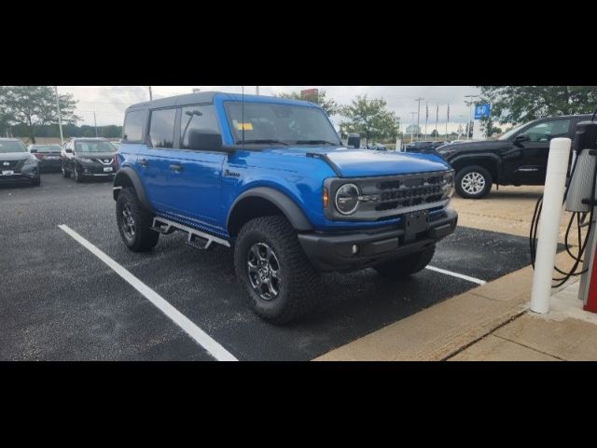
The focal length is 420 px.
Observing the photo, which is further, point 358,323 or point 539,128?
point 539,128

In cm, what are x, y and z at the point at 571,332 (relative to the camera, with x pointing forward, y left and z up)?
(326, -213, -85)

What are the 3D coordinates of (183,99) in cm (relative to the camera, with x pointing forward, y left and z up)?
(465, 128, 139)

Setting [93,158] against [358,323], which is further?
[93,158]

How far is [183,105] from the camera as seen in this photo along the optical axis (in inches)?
183

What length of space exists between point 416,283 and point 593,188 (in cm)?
181

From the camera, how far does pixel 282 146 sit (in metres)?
4.04

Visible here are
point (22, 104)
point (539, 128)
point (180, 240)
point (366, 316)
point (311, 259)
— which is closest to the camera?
point (311, 259)

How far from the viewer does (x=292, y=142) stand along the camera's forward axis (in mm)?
4223

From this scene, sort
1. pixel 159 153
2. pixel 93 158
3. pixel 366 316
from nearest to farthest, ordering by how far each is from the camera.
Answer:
pixel 366 316 < pixel 159 153 < pixel 93 158

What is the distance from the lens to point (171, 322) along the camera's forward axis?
11.6 feet

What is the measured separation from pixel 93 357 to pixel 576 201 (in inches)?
161

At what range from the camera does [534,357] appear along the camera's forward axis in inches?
115

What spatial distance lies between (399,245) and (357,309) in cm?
87

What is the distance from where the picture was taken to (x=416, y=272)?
4.48m

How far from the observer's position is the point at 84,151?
15383mm

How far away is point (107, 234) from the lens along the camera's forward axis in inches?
268

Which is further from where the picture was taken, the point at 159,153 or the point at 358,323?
the point at 159,153

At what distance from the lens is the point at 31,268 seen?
16.6ft

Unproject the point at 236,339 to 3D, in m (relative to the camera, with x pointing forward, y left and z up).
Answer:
(3.24, 0.48, -0.89)

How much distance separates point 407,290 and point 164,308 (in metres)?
2.38

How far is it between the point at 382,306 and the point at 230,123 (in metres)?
2.25

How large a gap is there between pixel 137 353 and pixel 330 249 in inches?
62.5
